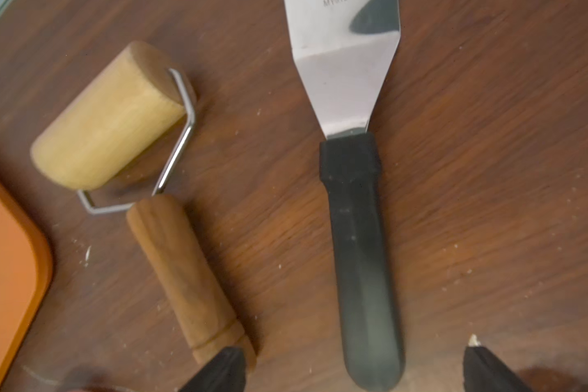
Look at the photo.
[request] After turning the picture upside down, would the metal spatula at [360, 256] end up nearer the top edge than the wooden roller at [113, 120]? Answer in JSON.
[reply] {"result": "yes"}
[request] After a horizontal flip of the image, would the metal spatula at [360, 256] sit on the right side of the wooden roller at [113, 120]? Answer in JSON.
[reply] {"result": "no"}
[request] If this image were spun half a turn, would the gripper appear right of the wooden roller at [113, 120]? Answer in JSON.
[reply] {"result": "no"}
